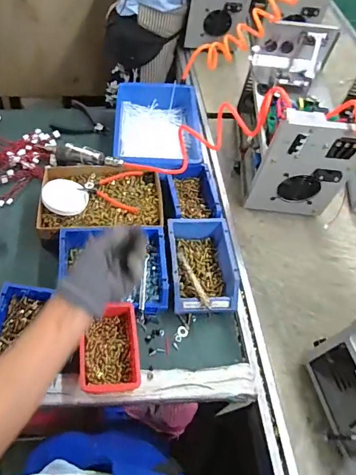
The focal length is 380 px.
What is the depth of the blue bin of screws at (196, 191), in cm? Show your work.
Edges: (165, 191), (217, 191)
Actual size ≈ 11.7 cm
Size in the image = 217 - 165 = 52 px
Distance = focal length * actual size / size in the image = 380 * 11.7 / 52 = 85.5 cm
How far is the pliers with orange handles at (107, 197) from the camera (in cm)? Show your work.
Edges: (85, 188), (143, 173)
Actual size ≈ 13.7 cm
Size in the image = sqrt((143 - 85)^2 + (188 - 173)^2) = 60 px
Distance = focal length * actual size / size in the image = 380 * 13.7 / 60 = 86.8 cm
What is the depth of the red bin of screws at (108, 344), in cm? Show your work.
Edges: (109, 304), (109, 393)
Actual size ≈ 15.6 cm
Size in the image = 393 - 304 = 89 px
Distance = focal length * actual size / size in the image = 380 * 15.6 / 89 = 66.6 cm
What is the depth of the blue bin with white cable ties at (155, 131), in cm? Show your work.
Edges: (114, 125), (201, 125)
Actual size ≈ 22.7 cm
Size in the image = 201 - 114 = 87 px
Distance = focal length * actual size / size in the image = 380 * 22.7 / 87 = 99.1 cm
